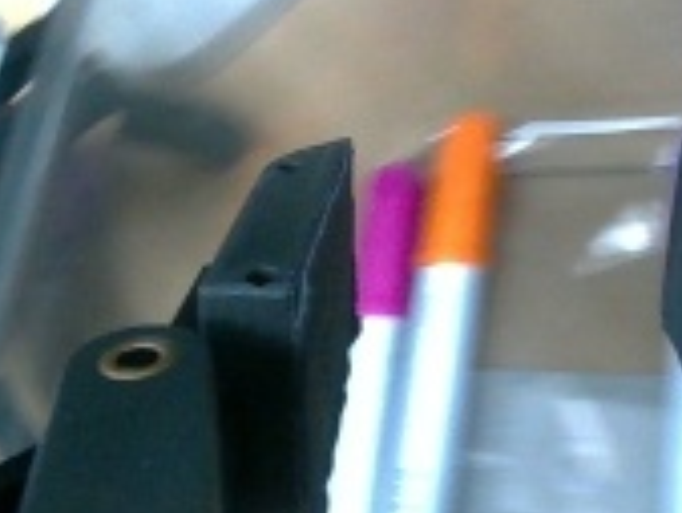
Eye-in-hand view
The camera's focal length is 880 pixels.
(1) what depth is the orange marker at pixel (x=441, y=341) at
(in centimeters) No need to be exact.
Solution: The depth is 24 centimetres.
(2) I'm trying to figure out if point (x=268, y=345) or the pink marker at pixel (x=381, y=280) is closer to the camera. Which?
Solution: I'd say point (x=268, y=345).
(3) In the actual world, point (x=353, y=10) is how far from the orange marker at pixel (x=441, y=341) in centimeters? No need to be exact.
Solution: Approximately 13 centimetres.
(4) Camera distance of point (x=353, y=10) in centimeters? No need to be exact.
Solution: Around 30 centimetres.
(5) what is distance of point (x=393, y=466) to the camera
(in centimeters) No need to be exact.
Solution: Somewhere near 23 centimetres.
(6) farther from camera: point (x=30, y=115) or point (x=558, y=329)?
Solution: Point (x=558, y=329) is further away.
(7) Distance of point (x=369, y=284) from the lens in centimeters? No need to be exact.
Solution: About 25 centimetres from the camera.
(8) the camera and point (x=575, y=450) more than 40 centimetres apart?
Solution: no
